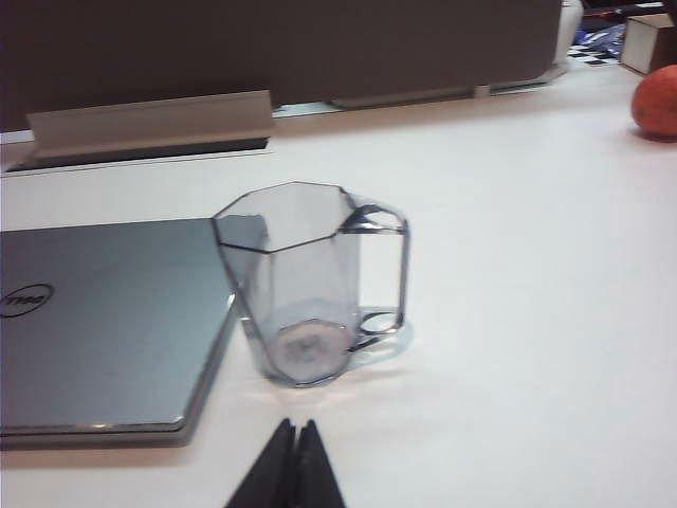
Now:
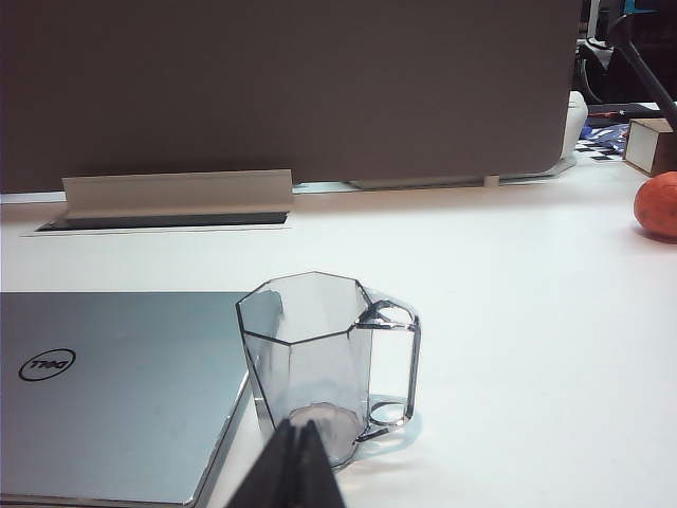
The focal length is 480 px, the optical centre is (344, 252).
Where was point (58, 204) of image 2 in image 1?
[26, 144]
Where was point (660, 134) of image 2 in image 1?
[659, 30]
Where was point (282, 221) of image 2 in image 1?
[263, 147]
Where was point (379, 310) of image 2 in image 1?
[365, 215]
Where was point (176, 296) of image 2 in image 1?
[154, 226]
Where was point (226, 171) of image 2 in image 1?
[200, 97]
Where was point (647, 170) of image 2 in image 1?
[644, 72]
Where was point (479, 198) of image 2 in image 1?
[471, 110]
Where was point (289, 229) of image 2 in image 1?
[271, 154]
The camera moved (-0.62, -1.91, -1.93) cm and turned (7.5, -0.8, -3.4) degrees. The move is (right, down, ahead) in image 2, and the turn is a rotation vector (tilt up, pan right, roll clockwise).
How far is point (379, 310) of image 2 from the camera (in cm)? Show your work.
Match in image 1: (365, 215)
Lens distortion: small
Without the rotation = (365, 215) rotated by (-7.5, 0.8, 3.4) degrees = (372, 279)
Parallax in y = 279 - 310 = -31 px
Pixels from centre = 279 - 252 = 27 px
Depth = (focal length × move down - pixels from centre × move ahead) / parallax = (480 × (-1.91) - 27 × (-1.93)) / (-31) = (-916.8 - (-52.11)) / (-31) = -864.69 / (-31) = 27.9 cm
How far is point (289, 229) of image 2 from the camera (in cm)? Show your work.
Match in image 1: (271, 154)
Lens distortion: small
Without the rotation = (271, 154) rotated by (-7.5, 0.8, 3.4) degrees = (283, 214)
Parallax in y = 214 - 229 = -15 px
Pixels from centre = 214 - 252 = -38 px
Depth = (focal length × move down - pixels from centre × move ahead) / parallax = (480 × (-1.91) - (-38) × (-1.93)) / (-15) = (-916.8 - 73.34) / (-15) = -990.14 / (-15) = 66.0 cm
